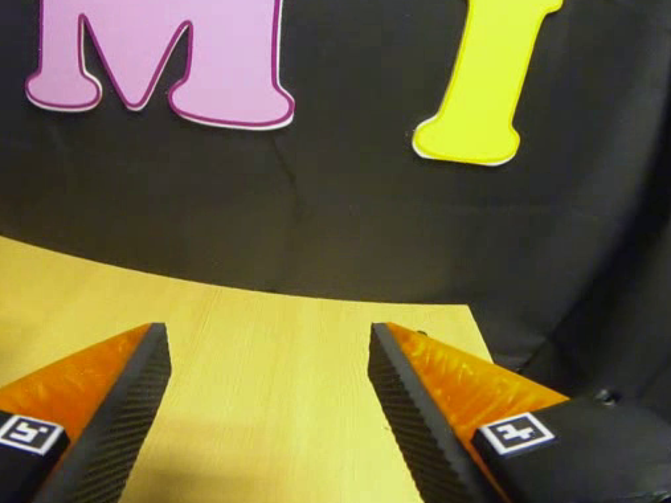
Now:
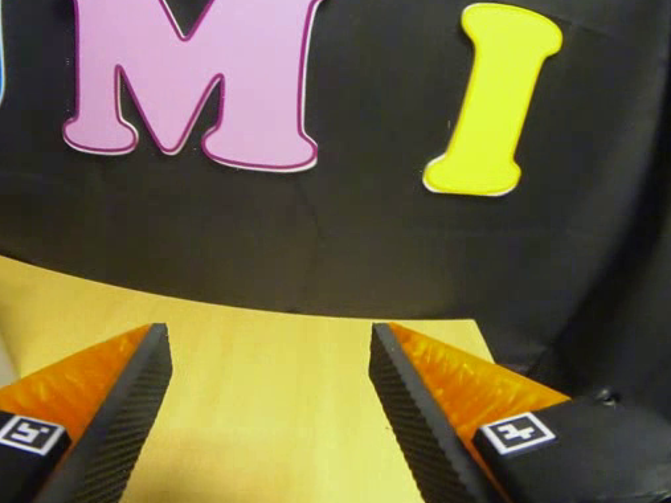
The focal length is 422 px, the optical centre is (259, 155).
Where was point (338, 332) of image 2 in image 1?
[319, 313]
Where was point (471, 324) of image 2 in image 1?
[465, 311]
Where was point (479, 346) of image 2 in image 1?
[474, 337]
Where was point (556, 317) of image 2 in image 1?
[557, 304]
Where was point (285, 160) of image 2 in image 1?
[259, 117]
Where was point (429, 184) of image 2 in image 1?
[419, 149]
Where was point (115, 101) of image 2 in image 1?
[79, 52]
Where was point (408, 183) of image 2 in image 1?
[395, 147]
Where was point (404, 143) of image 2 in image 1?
[390, 102]
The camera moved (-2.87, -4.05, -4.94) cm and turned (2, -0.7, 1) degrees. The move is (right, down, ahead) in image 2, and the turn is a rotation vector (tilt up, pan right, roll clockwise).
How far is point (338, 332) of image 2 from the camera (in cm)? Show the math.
Same point in image 1: (319, 313)
Lens distortion: too large to triangulate
Depth by eye ≈ 67.9 cm
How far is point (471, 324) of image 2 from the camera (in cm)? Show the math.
Same point in image 1: (465, 311)
Lens distortion: too large to triangulate
Depth by eye ≈ 66.6 cm
